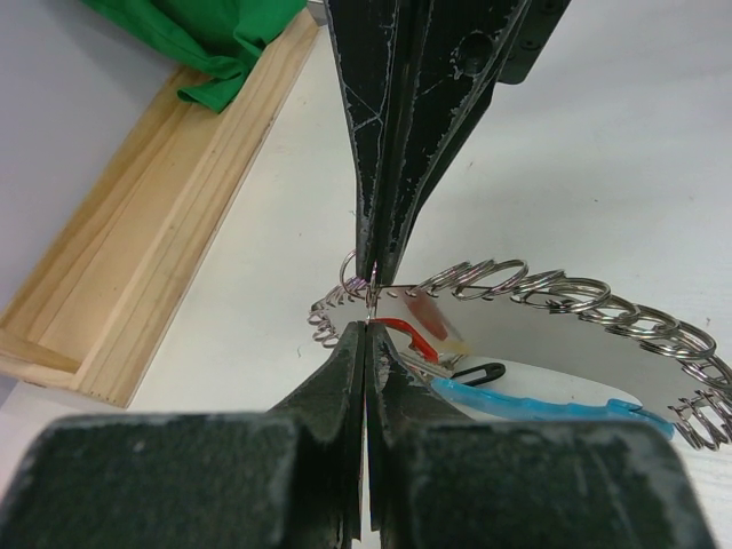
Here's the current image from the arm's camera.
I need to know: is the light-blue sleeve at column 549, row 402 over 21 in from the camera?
no
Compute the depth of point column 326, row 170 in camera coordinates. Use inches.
18.3 in
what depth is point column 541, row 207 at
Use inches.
12.7 in
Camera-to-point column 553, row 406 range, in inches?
9.2 in
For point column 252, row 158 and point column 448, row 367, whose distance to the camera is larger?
point column 252, row 158
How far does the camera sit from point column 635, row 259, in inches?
10.7 in
